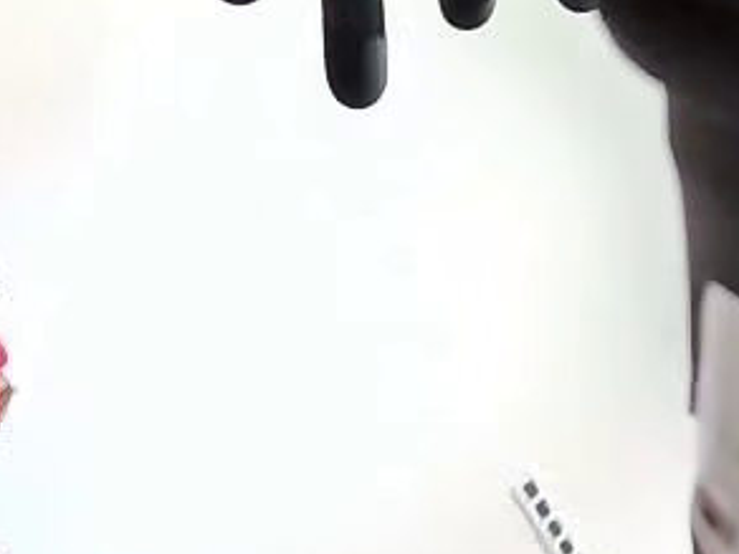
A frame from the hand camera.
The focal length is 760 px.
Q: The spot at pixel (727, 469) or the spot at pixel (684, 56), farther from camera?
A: the spot at pixel (727, 469)
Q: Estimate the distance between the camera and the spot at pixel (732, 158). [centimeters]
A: ~6.2cm
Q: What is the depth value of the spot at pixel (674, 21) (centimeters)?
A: ~6.3cm
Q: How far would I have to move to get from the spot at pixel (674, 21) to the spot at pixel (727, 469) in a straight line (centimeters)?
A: ~5.6cm
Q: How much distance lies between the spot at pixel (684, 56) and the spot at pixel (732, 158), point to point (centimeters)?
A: ~1.0cm
